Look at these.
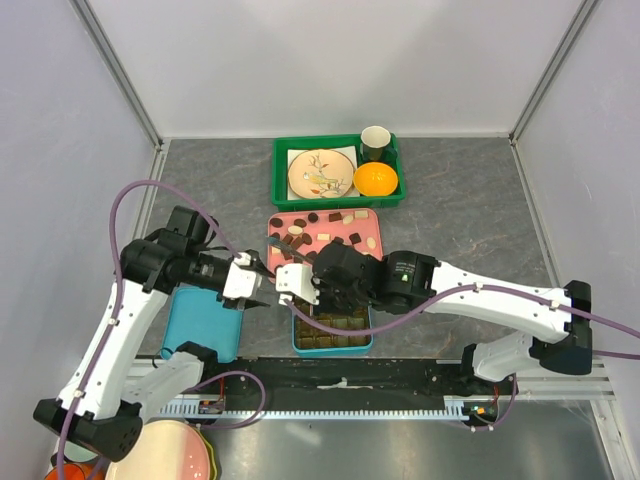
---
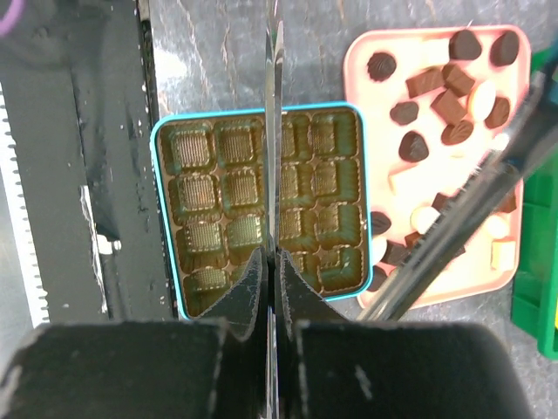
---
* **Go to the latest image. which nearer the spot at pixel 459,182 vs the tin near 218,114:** The tin near 218,114.
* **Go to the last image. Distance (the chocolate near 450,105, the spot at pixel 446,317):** 26 cm.
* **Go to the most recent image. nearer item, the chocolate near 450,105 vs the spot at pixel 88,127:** The spot at pixel 88,127.
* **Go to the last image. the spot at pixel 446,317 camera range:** 43 cm.
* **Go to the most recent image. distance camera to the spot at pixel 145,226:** 33 cm.
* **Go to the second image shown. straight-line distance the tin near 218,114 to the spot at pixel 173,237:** 11 cm.
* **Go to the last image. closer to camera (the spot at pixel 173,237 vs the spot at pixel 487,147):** The spot at pixel 173,237.
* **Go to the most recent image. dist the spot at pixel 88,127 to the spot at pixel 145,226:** 10 cm.
